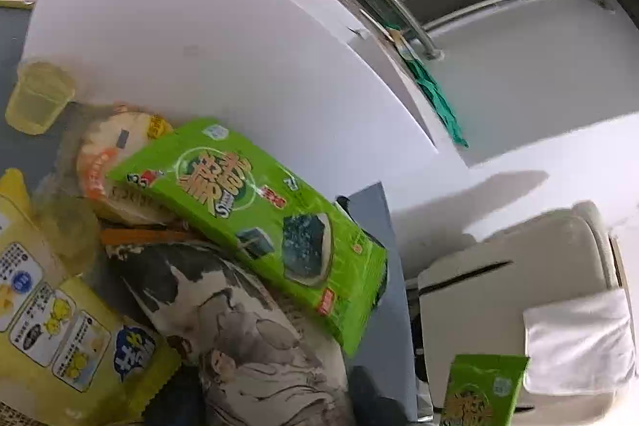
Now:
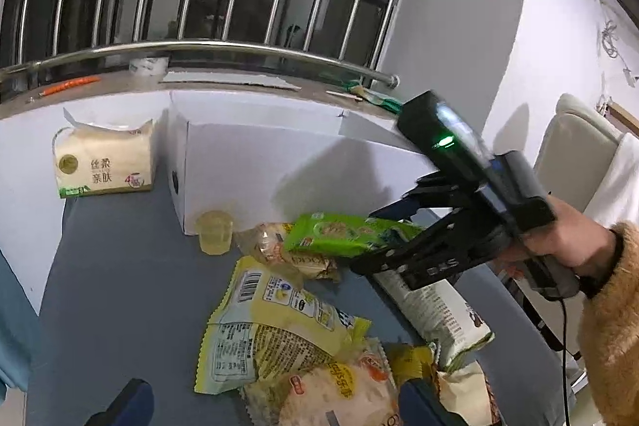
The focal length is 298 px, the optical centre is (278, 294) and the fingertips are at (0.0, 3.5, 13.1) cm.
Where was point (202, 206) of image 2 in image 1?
[50, 50]
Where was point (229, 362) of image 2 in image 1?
out of view
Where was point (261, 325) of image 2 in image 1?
out of view
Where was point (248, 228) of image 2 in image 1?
[102, 102]
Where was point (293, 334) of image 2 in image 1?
out of view
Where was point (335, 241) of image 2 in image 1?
[190, 201]
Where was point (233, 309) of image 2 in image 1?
out of view
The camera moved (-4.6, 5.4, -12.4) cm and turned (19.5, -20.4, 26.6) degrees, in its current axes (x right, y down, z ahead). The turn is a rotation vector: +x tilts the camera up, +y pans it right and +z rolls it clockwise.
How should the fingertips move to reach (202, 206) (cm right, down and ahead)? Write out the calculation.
Same point in image 1: (50, 50)
Lens distortion: too large to triangulate
Depth ≈ 26.6 cm
Right of the camera ≈ -7.2 cm
Down from the camera ≈ -8.3 cm
Offset = (right, down, depth) - fingertips = (-7.2, -8.3, 26.6) - (0.0, 3.5, 13.1) = (-7.2, -11.8, 13.5) cm
Between the fingers? no
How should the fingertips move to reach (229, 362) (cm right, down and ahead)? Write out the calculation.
Same point in image 1: out of view, so can't triangulate
Depth ≈ 17.1 cm
Right of the camera = (x - centre x) × depth / focal length = (229 - 278) × 17.1 / 298 = -2.8 cm
Down from the camera = (y - centre y) × depth / focal length = (362 - 294) × 17.1 / 298 = 3.9 cm
Offset = (right, down, depth) - fingertips = (-2.8, 3.9, 17.1) - (0.0, 3.5, 13.1) = (-2.8, 0.4, 4.0) cm
Between the fingers? no
